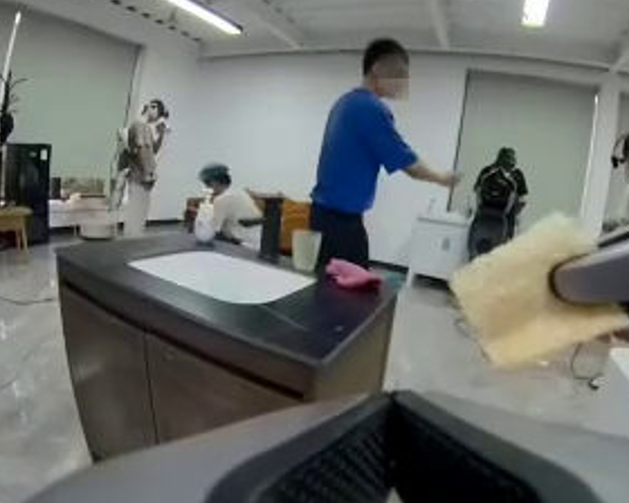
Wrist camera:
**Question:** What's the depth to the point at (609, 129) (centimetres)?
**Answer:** ~264.6 centimetres

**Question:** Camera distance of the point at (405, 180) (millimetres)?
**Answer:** ~3841 millimetres

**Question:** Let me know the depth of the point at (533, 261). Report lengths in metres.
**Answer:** ~0.171 metres

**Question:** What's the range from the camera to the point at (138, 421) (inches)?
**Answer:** ~28.9 inches

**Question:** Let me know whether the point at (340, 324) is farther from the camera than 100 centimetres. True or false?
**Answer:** false

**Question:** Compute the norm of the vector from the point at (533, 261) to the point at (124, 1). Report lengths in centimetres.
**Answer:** ~519.6 centimetres

